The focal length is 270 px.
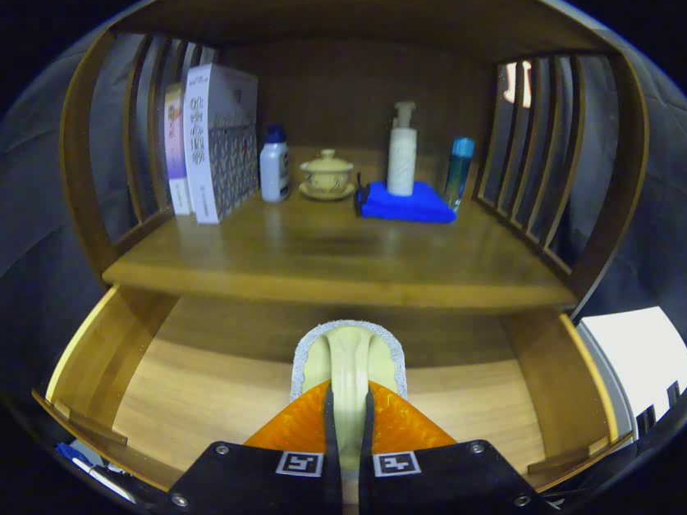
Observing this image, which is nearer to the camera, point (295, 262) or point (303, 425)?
point (303, 425)

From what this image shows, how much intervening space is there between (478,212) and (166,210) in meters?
0.505

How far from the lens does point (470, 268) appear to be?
262 millimetres

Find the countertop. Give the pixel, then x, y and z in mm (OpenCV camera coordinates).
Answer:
[309,252], at (-36, -7, 277)

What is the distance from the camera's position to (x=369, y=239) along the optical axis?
30.9cm

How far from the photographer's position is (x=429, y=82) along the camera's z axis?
370 mm

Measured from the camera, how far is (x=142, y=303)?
263mm

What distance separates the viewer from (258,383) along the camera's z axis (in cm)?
25.0

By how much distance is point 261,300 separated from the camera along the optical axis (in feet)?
0.710

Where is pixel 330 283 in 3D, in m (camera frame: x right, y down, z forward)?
(-0.011, 0.026, 0.233)

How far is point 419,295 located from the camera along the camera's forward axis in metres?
0.223

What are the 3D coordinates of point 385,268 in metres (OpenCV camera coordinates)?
(0.040, 0.012, 0.257)

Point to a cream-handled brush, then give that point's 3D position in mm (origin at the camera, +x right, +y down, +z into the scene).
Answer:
(350, 358), at (3, 64, 139)

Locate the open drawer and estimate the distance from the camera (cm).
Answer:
(185,391), 22.6 cm

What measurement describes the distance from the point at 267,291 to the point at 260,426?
158mm

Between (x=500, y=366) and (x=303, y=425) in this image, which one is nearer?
(x=303, y=425)

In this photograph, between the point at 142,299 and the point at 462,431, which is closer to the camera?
the point at 462,431

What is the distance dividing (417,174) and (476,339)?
353mm

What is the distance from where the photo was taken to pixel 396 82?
37.6cm

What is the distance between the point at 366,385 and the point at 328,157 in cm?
36.7
